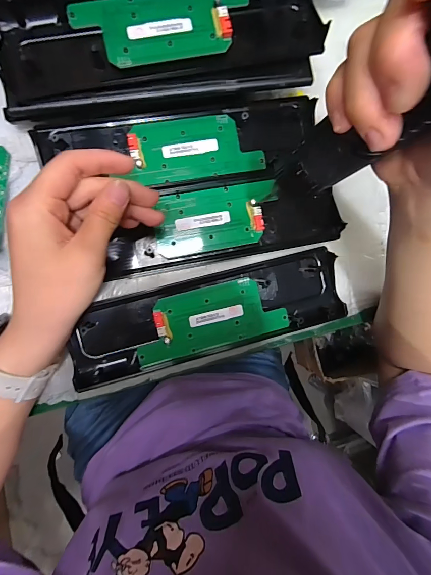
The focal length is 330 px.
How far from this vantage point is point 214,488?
266 mm

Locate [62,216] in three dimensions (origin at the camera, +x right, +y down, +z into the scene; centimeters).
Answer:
(-9.5, -4.4, 20.3)

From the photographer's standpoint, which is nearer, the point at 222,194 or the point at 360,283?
the point at 222,194

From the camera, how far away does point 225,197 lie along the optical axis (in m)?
0.295

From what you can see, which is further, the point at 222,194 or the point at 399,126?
the point at 222,194

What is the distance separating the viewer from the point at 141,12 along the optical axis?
249 mm

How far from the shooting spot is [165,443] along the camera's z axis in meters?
0.381

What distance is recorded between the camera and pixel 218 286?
0.292m

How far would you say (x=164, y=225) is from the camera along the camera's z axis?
11.25 inches

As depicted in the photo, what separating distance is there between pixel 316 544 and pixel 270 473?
56mm

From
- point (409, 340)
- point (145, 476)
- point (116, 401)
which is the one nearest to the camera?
point (409, 340)

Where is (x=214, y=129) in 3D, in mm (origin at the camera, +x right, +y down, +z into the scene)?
(-1, -142, 292)

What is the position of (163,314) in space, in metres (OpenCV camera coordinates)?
(-0.045, 0.023, 0.284)

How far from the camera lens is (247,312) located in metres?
0.296

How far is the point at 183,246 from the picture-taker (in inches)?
11.43

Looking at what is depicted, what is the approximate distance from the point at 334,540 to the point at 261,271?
0.203 metres

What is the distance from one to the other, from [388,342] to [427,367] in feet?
0.114

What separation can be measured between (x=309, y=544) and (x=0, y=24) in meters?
0.418

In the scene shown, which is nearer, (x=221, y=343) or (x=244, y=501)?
(x=244, y=501)

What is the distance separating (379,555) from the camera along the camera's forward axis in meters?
0.196

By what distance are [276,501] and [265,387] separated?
0.215 metres

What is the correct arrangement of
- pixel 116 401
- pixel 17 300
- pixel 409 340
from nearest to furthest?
pixel 17 300, pixel 409 340, pixel 116 401

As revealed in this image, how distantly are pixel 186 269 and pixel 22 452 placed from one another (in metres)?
1.046
